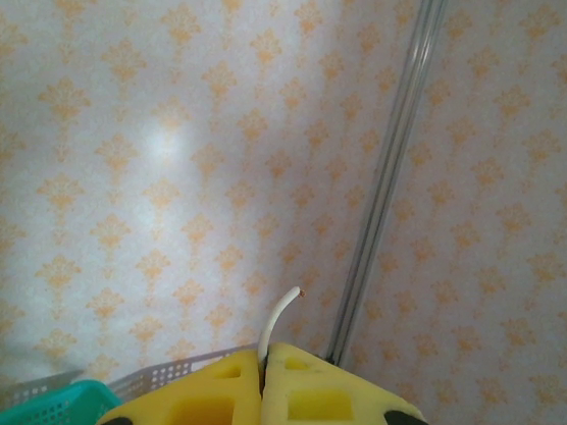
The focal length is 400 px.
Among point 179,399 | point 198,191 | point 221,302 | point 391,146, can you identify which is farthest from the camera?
point 391,146

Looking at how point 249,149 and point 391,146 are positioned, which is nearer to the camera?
point 249,149

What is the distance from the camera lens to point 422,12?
0.79 meters

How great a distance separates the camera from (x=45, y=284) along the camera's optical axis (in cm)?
55.8

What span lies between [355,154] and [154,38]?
0.45 meters

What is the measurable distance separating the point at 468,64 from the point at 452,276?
0.40 meters

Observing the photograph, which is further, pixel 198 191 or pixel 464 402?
pixel 464 402

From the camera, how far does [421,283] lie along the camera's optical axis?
837 millimetres

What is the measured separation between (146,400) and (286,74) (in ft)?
2.17

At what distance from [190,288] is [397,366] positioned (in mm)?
497

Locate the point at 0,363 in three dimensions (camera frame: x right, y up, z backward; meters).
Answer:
(-0.412, -0.220, -0.555)

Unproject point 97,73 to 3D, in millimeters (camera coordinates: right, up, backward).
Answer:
(-242, 180, -509)

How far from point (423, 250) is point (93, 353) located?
0.65 metres

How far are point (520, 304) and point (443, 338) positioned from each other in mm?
169

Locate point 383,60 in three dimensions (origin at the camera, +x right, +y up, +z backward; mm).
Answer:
(194, 294, -788)

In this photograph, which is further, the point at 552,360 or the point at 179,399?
the point at 552,360

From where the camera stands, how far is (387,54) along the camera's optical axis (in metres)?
0.79

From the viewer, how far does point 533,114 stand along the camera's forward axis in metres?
0.67

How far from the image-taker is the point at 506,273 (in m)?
0.71

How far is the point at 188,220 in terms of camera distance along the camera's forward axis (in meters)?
0.66

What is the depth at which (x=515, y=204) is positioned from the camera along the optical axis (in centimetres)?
69.6

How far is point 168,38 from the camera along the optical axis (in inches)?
21.51

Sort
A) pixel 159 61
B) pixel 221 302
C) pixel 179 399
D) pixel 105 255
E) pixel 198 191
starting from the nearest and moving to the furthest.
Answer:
pixel 179 399 → pixel 159 61 → pixel 105 255 → pixel 198 191 → pixel 221 302
